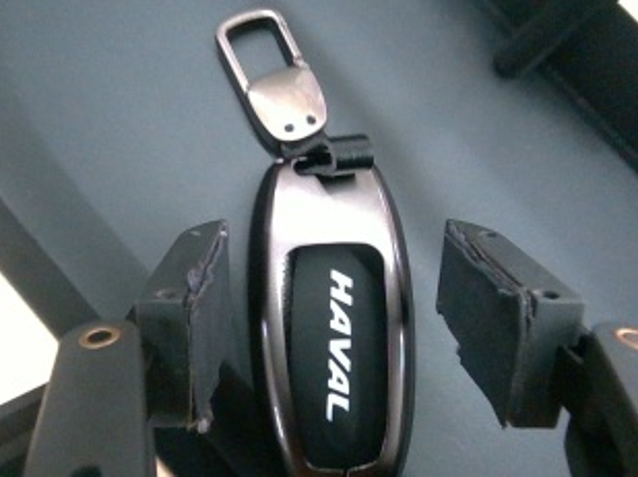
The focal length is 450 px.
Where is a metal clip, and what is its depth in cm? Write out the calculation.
Location: (283, 100)
Edge pixels: (240, 92), (302, 61)
Size in pixels = sqrt((302 - 240)^2 + (92 - 61)^2) = 69 px
True size: about 2.1 cm
Distance = focal length * true size / size in pixels = 450 * 2.1 / 69 = 13.7 cm
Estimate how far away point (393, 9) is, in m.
0.140
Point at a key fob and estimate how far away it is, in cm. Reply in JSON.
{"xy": [335, 296], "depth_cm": 10.9}
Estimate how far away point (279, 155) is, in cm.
13.0
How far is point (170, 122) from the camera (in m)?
0.130
